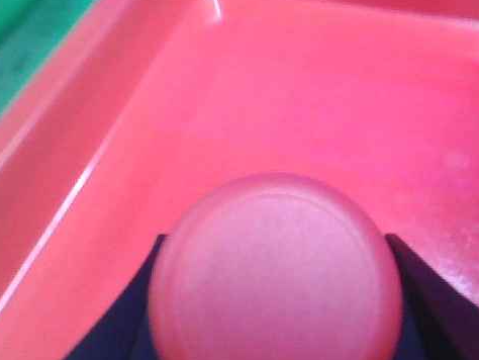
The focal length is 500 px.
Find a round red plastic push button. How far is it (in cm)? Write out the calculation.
Location: (276, 293)
Edges: (151, 285), (399, 285)
Span in the image = 399 - 151 = 248 px
True span ≈ 4.1 cm
Depth = focal length · true span / span in the image = 500 · 4.1 / 248 = 8.3 cm
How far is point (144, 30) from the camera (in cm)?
22.7
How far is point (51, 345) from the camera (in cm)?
16.8
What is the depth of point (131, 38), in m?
0.221
